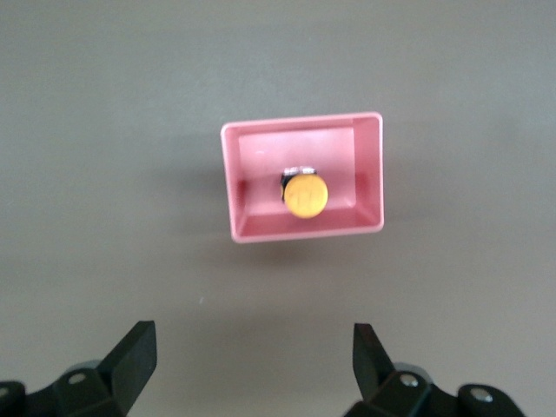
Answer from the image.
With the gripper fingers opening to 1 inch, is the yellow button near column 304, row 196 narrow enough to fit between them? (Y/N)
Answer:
N.
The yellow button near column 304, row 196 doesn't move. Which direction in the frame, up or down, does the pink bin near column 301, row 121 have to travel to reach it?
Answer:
Down.
